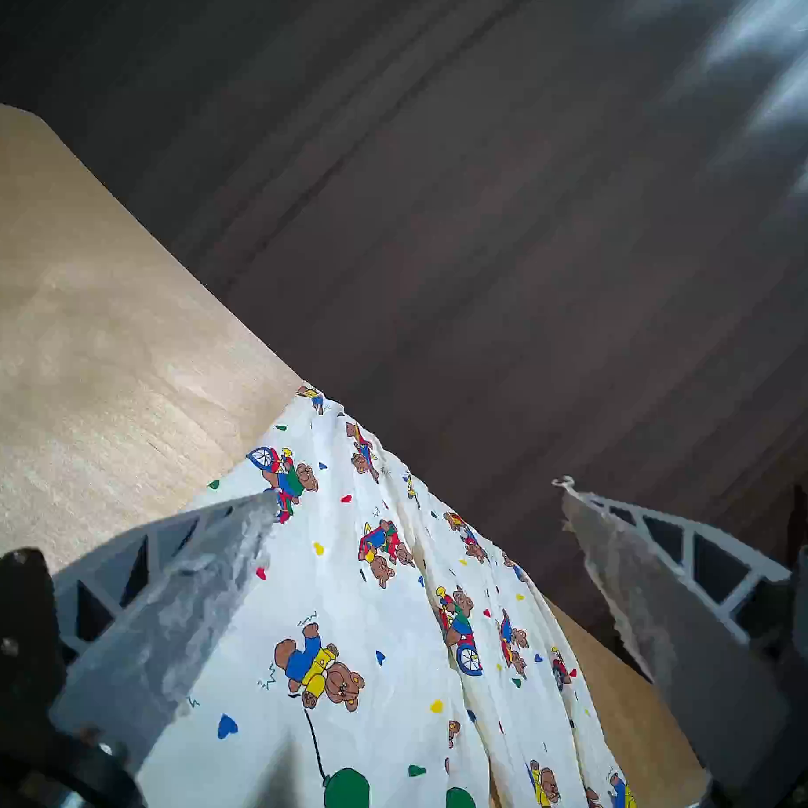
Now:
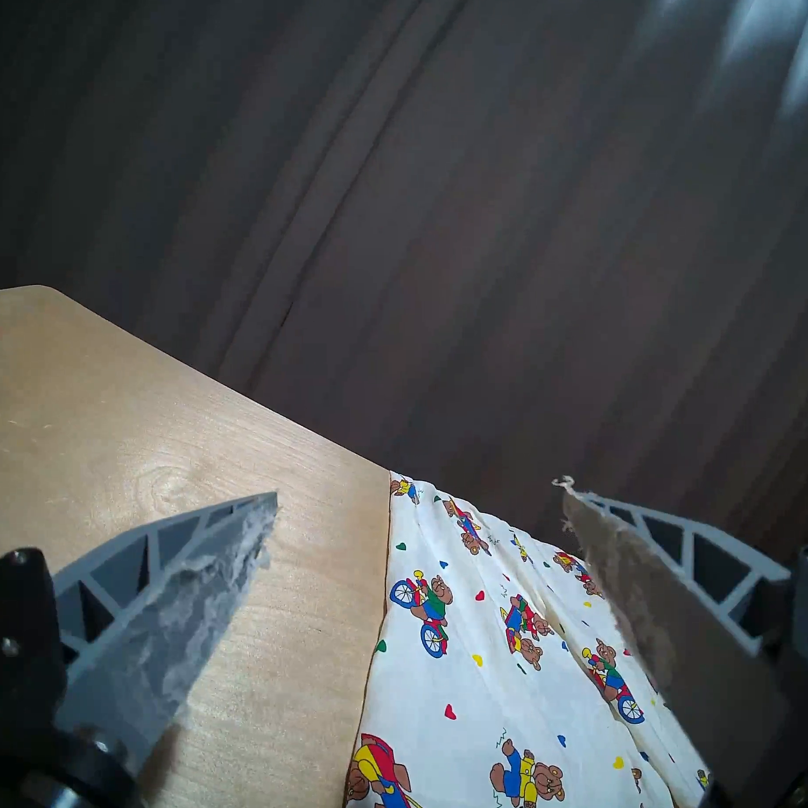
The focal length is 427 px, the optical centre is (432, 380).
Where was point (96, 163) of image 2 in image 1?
[130, 54]
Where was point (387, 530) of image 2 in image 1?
[276, 415]
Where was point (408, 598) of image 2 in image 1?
[264, 461]
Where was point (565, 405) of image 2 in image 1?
[511, 410]
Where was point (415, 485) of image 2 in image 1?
[323, 399]
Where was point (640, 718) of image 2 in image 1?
[476, 671]
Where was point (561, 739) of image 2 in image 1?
[379, 655]
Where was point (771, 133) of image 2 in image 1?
[776, 207]
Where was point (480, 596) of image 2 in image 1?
[345, 499]
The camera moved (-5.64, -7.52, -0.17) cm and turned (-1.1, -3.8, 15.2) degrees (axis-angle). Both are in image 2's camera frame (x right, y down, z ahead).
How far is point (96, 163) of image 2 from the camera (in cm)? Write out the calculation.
Match in image 1: (130, 54)
Lens distortion: too large to triangulate
Depth by eye: about 88.8 cm
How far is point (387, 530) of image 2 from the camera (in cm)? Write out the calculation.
Match in image 1: (276, 415)
Lens distortion: small
Without the rotation = (276, 415) rotated by (1.1, 3.8, -15.2) degrees = (320, 441)
Disparity in y = 441 - 530 = -89 px
Pixels from centre = 441 - 380 = 61 px
Depth = (focal length * move down - pixels from centre * move ahead) / disparity = (427 * (-7.52) - 61 * (-0.17)) / (-89) = (-3211.04 - (-10.37)) / (-89) = -3200.67 / (-89) = 36.0 cm
